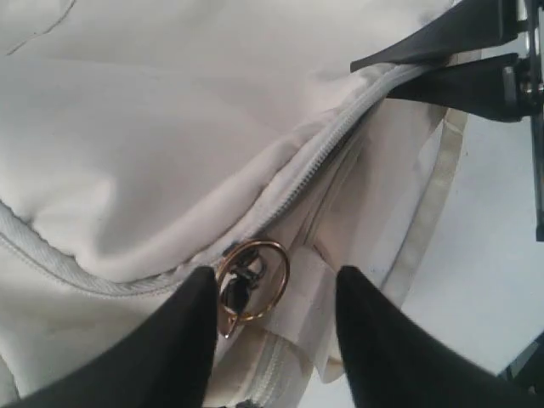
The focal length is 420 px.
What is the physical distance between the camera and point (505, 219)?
1.258ft

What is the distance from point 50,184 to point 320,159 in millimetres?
97

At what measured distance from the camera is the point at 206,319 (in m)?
0.103

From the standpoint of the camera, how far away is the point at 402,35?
21.9cm

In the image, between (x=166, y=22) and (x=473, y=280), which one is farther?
(x=473, y=280)

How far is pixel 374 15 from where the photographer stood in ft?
0.790

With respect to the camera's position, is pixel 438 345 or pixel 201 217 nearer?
pixel 438 345

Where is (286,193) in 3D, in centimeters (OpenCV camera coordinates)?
(0.6, 0.3, 14.6)

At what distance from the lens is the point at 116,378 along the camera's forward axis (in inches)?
2.62

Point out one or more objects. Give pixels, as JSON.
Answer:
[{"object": "metal ring", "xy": [254, 243]}]

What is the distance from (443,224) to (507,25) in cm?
25.5

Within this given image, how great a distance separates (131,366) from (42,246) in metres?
0.092

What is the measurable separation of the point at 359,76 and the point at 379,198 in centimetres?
10.2

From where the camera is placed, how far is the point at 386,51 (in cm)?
19.0

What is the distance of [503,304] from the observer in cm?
35.9

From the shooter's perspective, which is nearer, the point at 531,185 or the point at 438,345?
the point at 438,345

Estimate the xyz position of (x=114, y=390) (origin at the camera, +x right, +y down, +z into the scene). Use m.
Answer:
(-0.023, 0.031, 0.063)

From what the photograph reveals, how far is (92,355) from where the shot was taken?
0.143 meters
